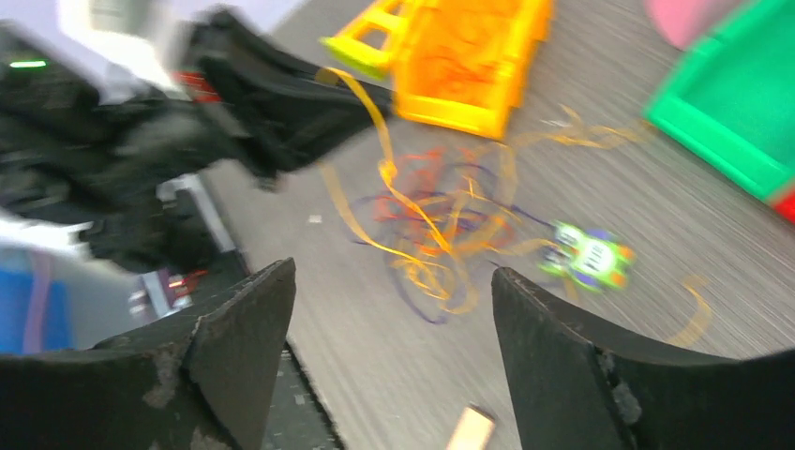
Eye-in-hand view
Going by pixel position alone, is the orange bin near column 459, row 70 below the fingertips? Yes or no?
no
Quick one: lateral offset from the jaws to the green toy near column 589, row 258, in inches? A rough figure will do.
right: 7 inches
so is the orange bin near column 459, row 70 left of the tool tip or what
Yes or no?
no
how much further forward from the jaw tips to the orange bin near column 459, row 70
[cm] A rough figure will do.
around 36 centimetres
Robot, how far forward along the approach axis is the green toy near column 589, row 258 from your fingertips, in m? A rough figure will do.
around 0.12 metres
